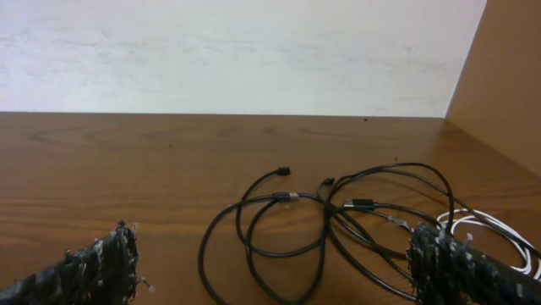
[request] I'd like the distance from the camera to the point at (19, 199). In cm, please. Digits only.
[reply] 34.0
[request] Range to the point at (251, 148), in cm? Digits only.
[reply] 48.8
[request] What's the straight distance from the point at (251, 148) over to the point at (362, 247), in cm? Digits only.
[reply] 25.1
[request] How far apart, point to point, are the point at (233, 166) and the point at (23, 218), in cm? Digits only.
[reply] 26.5
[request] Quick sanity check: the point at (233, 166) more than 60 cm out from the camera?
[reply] No
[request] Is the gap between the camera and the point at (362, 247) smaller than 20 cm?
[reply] No
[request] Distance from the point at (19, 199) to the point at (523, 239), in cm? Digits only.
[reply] 62.5
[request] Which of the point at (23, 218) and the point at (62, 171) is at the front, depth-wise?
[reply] point at (23, 218)
